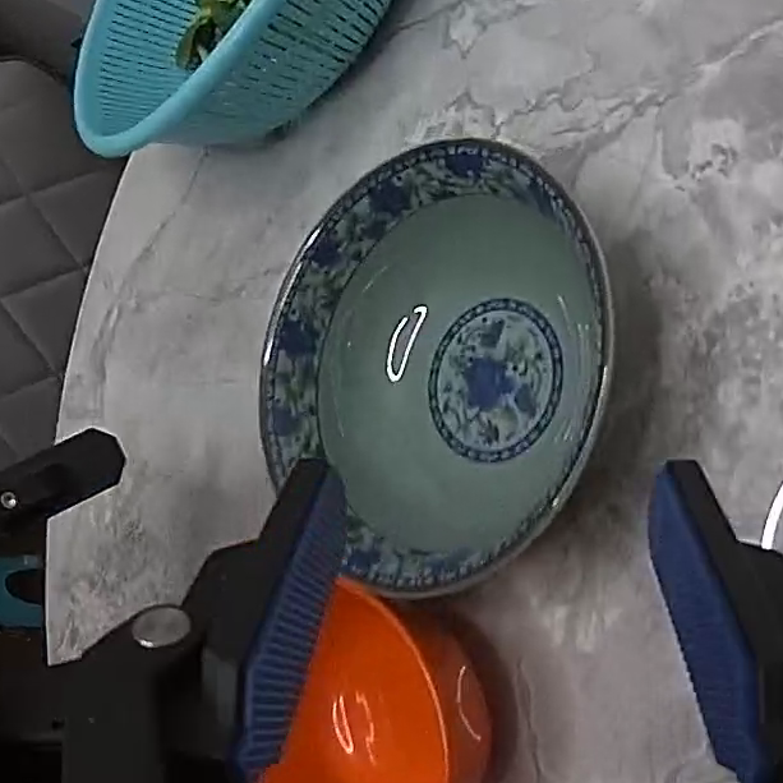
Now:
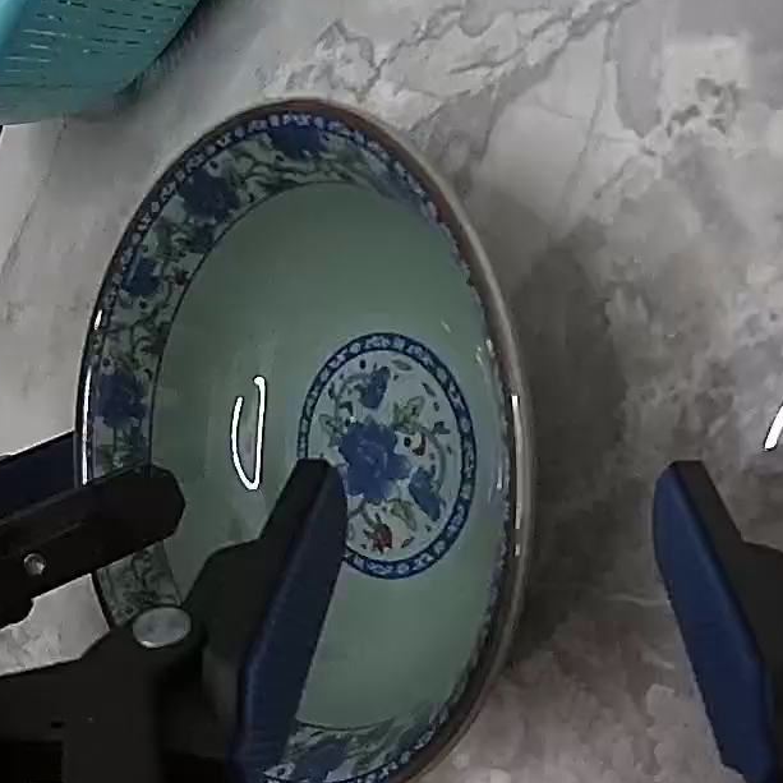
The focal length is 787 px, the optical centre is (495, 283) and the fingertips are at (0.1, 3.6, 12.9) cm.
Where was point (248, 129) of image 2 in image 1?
[430, 155]
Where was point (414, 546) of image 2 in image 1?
[514, 437]
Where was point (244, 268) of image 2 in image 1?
[405, 251]
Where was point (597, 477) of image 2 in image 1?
[641, 386]
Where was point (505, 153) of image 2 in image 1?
[588, 185]
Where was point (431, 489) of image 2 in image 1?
[529, 397]
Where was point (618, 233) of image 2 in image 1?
[660, 235]
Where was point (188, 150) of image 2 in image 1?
[379, 167]
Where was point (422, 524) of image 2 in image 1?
[521, 421]
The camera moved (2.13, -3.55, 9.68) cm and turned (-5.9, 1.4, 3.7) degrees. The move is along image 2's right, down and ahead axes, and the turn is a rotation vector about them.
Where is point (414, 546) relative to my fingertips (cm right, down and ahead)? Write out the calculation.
In image 1: (514, 437)
Lens distortion: small
With the camera's turn undone = (514, 437) rotated by (5.9, -1.4, -3.7) degrees = (502, 353)
Disparity in y = 353 − 546 = -193 px
Pixels from centre = 353 − 283 = 70 px
Depth = (focal length × move down − pixels from centre × move ahead) / disparity = (787 × (-3.55) − 70 × 9.68) / (-193) = (-2793.85 − 677.6) / (-193) = -3471.45 / (-193) = 18.0 cm
Right of the camera ≈ -1.9 cm
Down from the camera ≈ 6.3 cm
Offset = (right, down, depth) − fingertips = (-1.9, 6.3, 18.0) − (0.1, 3.6, 12.9) = (-2.0, 2.7, 5.1) cm
Between the fingers? no
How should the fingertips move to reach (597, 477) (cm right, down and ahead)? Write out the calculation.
In image 1: (641, 386)
Lens distortion: small
With the camera's turn undone = (641, 386) rotated by (5.9, -1.4, -3.7) degrees = (624, 295)
Disparity in y = 295 − 477 = -182 px
Pixels from centre = 295 − 283 = 12 px
Depth = (focal length × move down − pixels from centre × move ahead) / disparity = (787 × (-3.55) − 12 × 9.68) / (-182) = (-2793.85 − 116.16) / (-182) = -2910.01 / (-182) = 16.0 cm
Right of the camera = (x − centre x) × depth / focal length = (597 − 495) × 16.0 / 787 = 2.1 cm
Down from the camera = (y − centre y) × depth / focal length = (477 − 283) × 16.0 / 787 = 3.9 cm
Offset = (right, down, depth) − fingertips = (2.1, 3.9, 16.0) − (0.1, 3.6, 12.9) = (2.0, 0.3, 3.1) cm
Between the fingers? no
